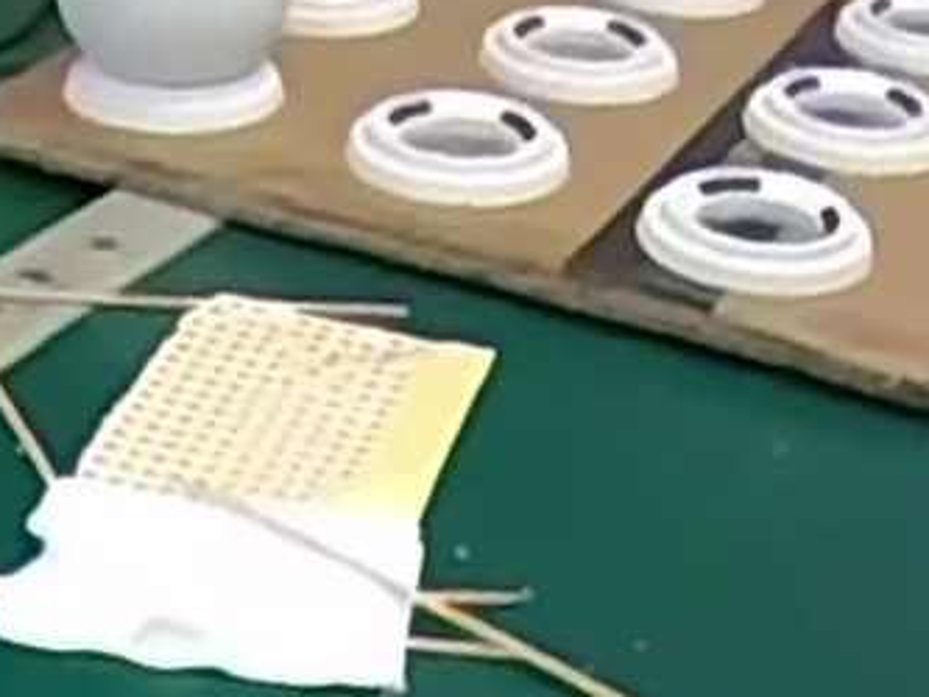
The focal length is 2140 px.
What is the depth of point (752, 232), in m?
0.674
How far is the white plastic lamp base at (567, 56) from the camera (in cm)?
79.9
